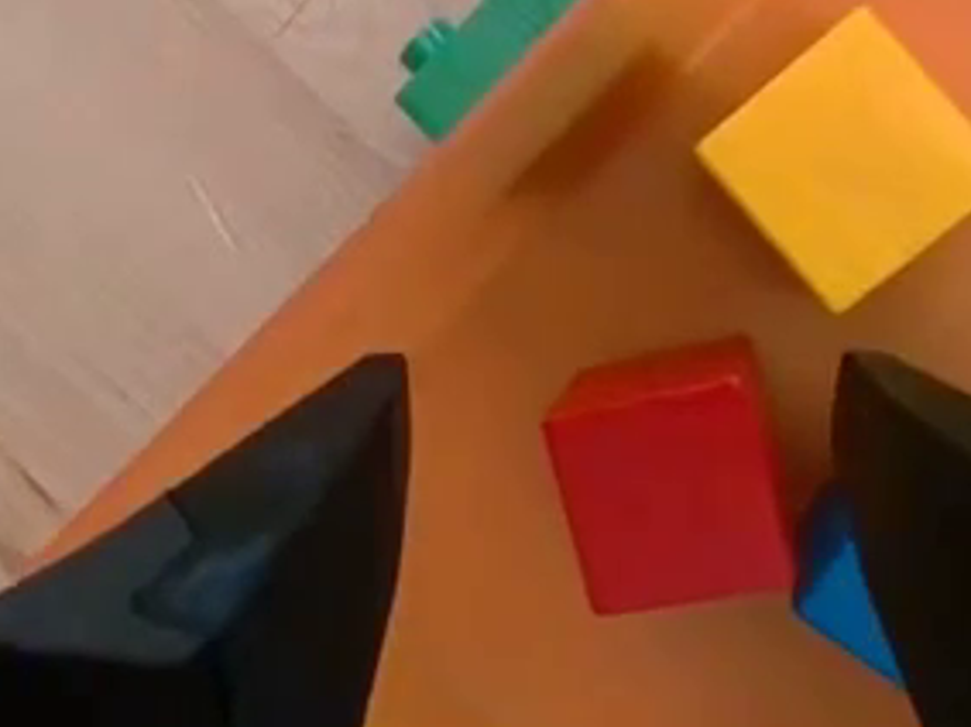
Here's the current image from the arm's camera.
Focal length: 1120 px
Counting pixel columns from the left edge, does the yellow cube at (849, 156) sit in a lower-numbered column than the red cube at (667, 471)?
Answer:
No.
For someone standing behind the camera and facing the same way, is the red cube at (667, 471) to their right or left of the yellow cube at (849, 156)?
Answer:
Left.
